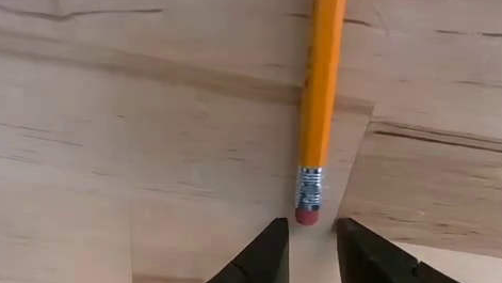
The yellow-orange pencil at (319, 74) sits 5.0 centimetres from the gripper's fingertips.
